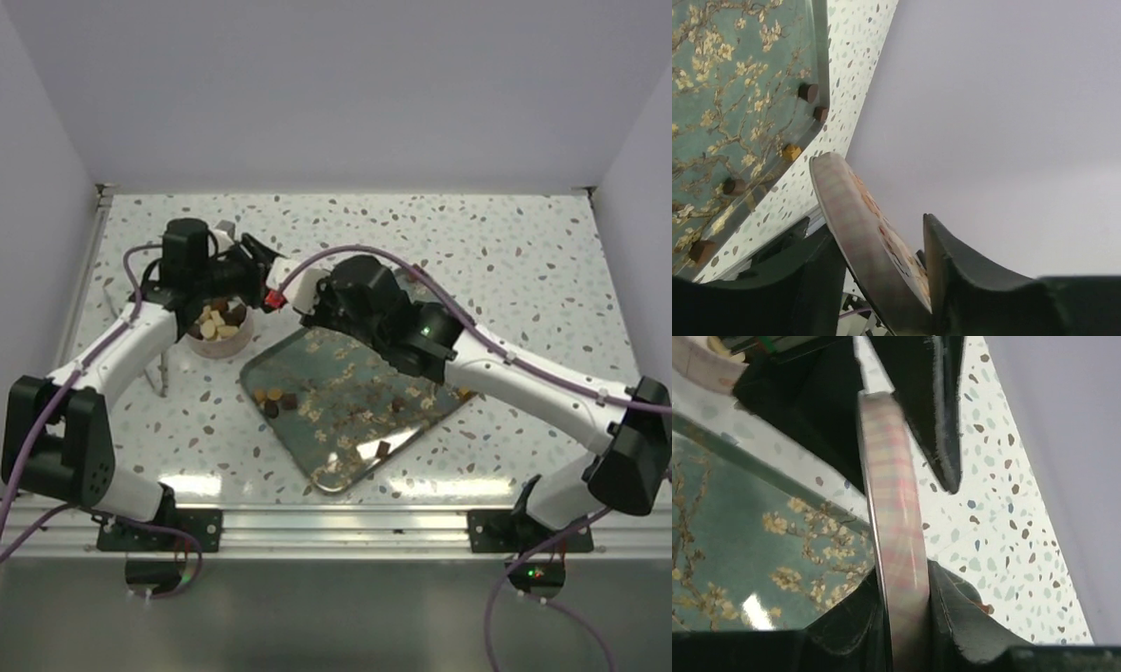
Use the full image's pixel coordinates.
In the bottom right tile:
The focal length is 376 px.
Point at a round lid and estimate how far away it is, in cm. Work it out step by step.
Location: (891, 480)
Endpoints: (876, 553), (924, 547)
Apparent size = sqrt((924 - 876)**2 + (553 - 547)**2) = 48 px
Physical size ~ 1.3 cm
Depth = focal length * physical size / apparent size = 376 * 1.3 / 48 = 10.2 cm
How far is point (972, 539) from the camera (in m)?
0.514
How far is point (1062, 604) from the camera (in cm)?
62.1
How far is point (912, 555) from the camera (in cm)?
10.0
